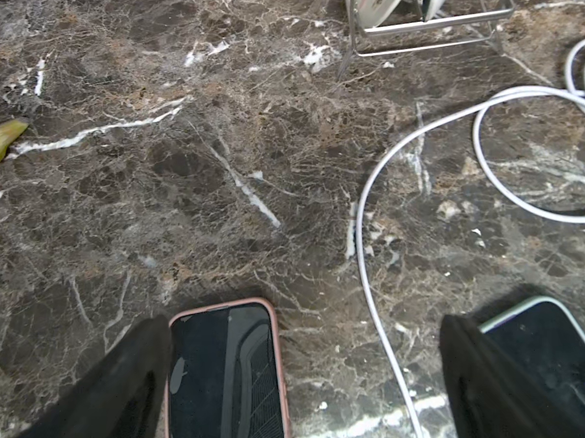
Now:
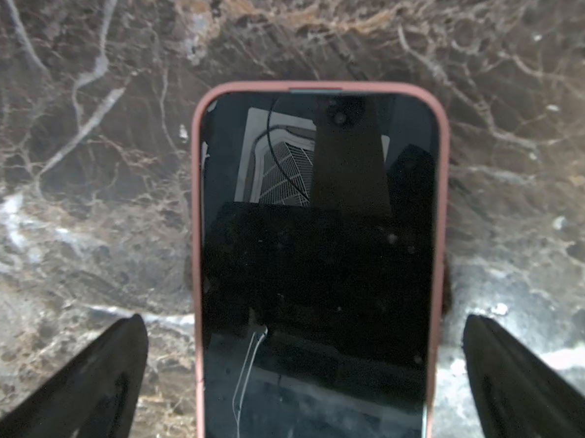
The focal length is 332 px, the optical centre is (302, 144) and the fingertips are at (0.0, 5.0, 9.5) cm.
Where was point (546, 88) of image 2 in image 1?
[317, 285]
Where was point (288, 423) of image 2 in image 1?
out of view
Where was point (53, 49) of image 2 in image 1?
[95, 311]
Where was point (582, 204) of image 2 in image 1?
[345, 336]
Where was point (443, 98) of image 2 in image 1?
[275, 298]
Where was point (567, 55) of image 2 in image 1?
[321, 269]
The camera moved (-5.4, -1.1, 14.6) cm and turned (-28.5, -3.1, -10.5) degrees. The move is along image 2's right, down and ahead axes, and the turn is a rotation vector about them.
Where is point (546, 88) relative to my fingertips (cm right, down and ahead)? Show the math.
In image 1: (317, 285)
Lens distortion: small
With the camera's turn undone = (317, 285) rotated by (28.5, 3.1, 10.5) degrees = (324, 115)
Disparity in x = 324 - 546 = -222 px
Pixels from centre = 324 - 302 = 22 px
Depth = (focal length * move right - pixels from centre * move ahead) / disparity = (332 * (-5.4) - 22 * 14.6) / (-222) = (-1792.8 - 321.2) / (-222) = -2114 / (-222) = 9.5 cm
Right of the camera = (x - centre x) * depth / focal length = (546 - 302) * 9.5 / 332 = 7.0 cm
Down from the camera = (y - centre y) * depth / focal length = (88 - 144) * 9.5 / 332 = -1.6 cm
From the fingertips = (right, down, depth) - fingertips = (7.0, -1.6, 9.5) - (0.0, 5.0, 9.5) = (7.0, -6.6, 0.0) cm
If I closed now, would that point be between the fingertips? no
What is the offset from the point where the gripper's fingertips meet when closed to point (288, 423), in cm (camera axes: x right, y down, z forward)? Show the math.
In image 1: out of view, so can't triangulate
Depth ≈ 10.9 cm
Right of the camera ≈ -0.5 cm
Down from the camera ≈ 8.6 cm
From the fingertips = (right, down, depth) - fingertips = (-0.5, 8.6, 10.9) - (0.0, 5.0, 9.5) = (-0.5, 3.6, 1.4) cm
If I closed now, would that point be between the fingertips? no
